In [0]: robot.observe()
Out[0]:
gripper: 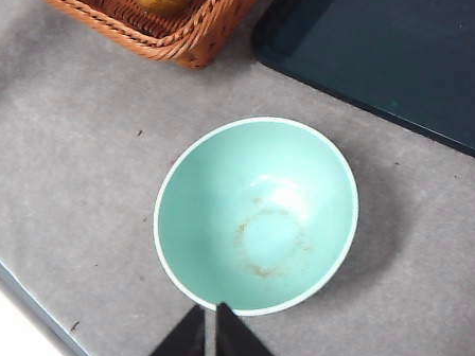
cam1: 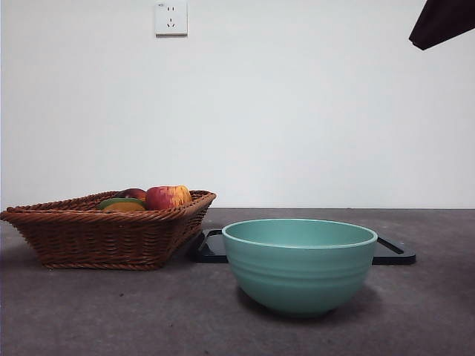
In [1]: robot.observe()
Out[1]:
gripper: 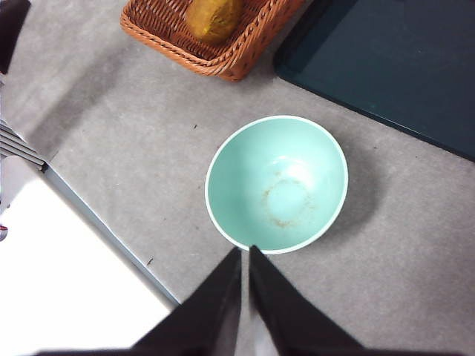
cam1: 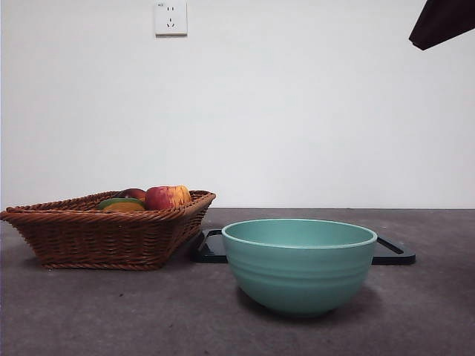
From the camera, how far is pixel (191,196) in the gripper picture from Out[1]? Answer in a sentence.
It's 36.1 cm away.
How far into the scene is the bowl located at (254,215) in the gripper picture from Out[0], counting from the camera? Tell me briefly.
Maybe 32.9 cm.
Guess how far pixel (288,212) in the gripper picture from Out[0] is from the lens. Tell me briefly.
Roughly 32.4 cm.
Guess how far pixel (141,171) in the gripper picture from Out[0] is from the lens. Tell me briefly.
37.5 cm, roughly.
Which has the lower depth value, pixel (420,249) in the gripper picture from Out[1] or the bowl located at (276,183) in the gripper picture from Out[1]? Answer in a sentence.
I'd say pixel (420,249) in the gripper picture from Out[1].
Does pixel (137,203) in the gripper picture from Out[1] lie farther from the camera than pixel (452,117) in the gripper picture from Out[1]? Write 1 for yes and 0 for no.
1
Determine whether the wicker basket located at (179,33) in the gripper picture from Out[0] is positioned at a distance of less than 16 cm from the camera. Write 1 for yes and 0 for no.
0
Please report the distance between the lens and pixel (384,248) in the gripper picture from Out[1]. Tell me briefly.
Roughly 27.9 cm.
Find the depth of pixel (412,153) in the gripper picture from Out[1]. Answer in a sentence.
It's 29.7 cm away.
